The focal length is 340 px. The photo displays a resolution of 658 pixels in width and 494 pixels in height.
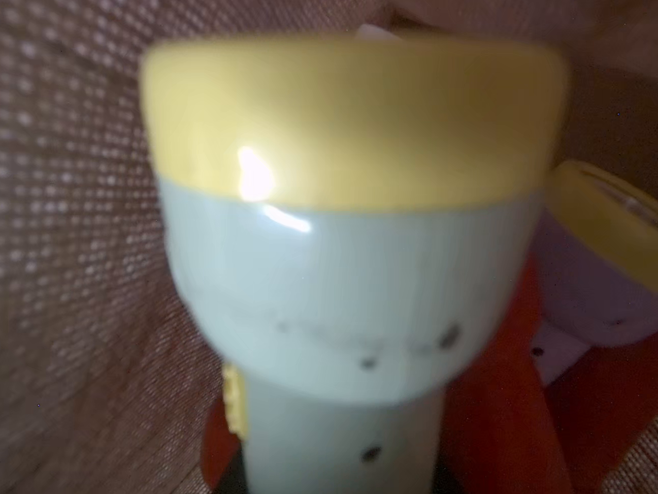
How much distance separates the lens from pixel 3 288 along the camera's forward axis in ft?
0.210

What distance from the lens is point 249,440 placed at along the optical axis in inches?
2.41

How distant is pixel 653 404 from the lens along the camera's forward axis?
0.348ft

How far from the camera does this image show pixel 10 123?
0.056 meters

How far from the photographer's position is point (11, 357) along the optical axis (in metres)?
0.072

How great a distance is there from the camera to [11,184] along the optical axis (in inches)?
2.31

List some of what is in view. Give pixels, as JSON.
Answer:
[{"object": "pale green flashlight", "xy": [336, 285]}, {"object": "lilac flashlight", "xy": [601, 271]}]

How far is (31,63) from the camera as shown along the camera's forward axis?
0.181 feet
